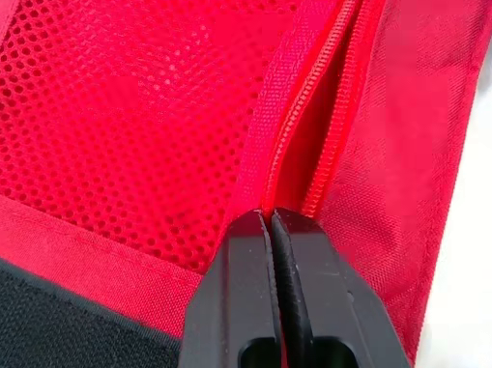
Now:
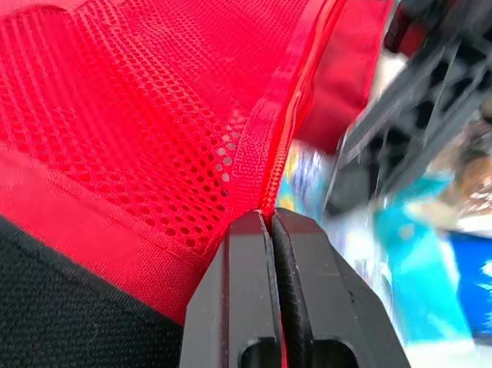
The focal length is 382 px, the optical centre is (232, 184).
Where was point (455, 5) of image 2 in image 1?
out of view
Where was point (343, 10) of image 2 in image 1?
out of view
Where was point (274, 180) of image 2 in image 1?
moved
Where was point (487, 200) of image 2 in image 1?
out of view
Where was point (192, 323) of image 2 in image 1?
on the gripper
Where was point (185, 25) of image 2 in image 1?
out of view
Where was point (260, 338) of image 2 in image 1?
on the gripper
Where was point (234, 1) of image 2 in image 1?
out of view
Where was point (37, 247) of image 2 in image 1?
on the gripper
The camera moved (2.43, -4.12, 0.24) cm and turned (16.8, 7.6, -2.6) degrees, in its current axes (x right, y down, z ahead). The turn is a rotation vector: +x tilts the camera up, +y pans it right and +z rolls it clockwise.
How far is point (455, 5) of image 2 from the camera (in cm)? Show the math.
Same point in image 1: out of view, so can't triangulate
Depth by eye ≈ 11.2 cm
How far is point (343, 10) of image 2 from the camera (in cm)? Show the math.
Same point in image 1: out of view, so can't triangulate
Depth by eye ≈ 16.6 cm
